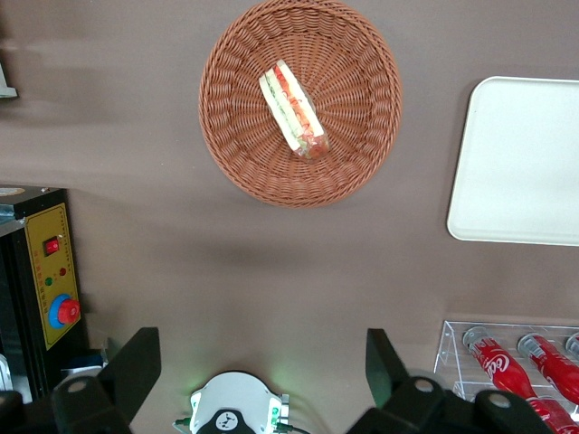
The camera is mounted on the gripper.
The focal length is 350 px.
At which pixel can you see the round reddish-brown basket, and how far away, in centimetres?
235,154, 55.5 cm
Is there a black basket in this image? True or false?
False.
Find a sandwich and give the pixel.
293,108
